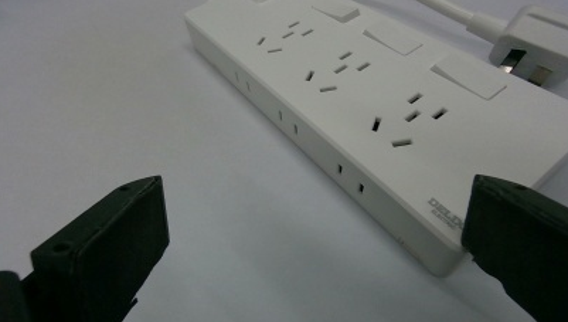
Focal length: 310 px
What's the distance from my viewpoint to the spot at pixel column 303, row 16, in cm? 18.7 cm
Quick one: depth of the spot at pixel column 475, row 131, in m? 0.121 m
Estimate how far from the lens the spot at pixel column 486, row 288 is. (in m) 0.110 m
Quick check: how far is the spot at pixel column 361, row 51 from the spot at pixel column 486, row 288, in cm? 11.9 cm
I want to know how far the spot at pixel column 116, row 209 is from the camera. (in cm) 7.1 cm
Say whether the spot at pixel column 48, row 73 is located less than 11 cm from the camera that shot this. no
